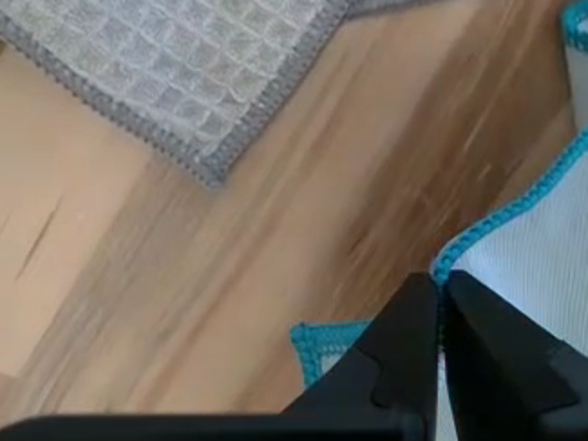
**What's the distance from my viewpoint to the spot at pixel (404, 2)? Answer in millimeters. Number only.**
149

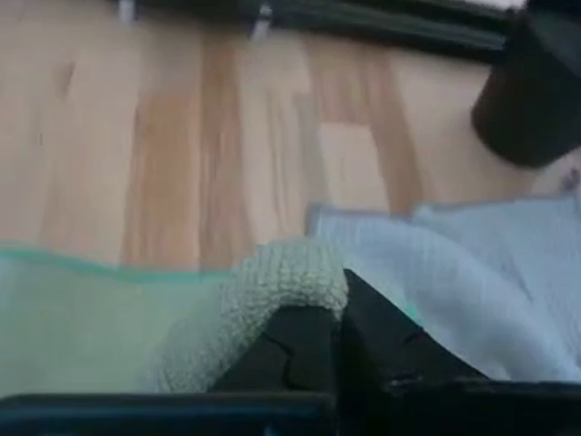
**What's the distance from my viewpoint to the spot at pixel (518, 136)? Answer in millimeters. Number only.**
396

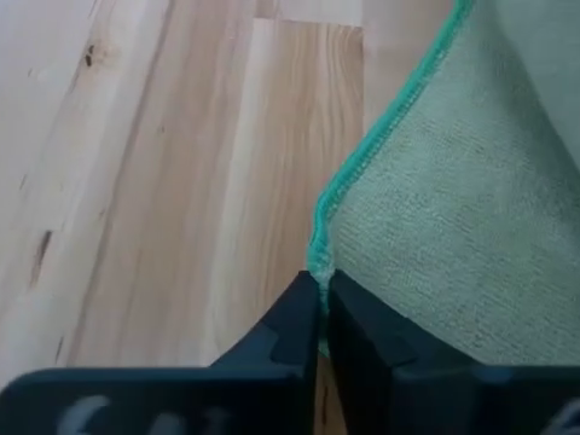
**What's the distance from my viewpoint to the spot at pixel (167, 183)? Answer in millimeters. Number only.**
107

